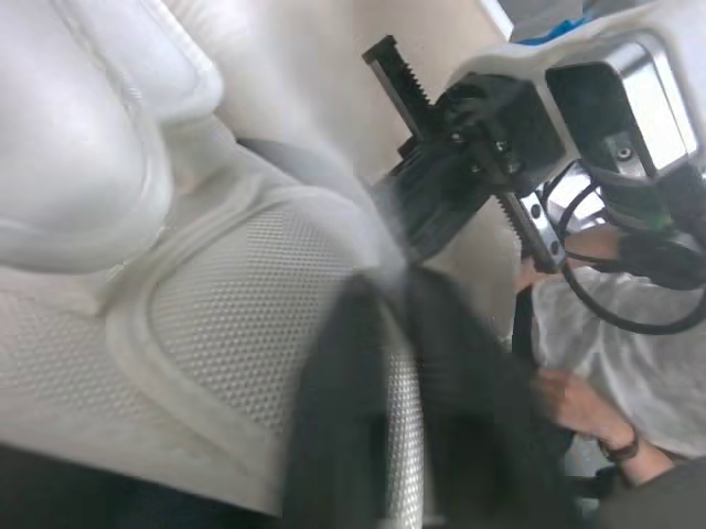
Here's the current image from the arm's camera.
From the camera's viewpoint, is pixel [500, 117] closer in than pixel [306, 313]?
no

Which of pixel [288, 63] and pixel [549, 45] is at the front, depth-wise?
pixel [549, 45]

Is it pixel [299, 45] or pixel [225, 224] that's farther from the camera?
pixel [299, 45]

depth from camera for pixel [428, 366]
2.7 inches

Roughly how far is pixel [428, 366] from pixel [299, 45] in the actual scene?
9.2 inches

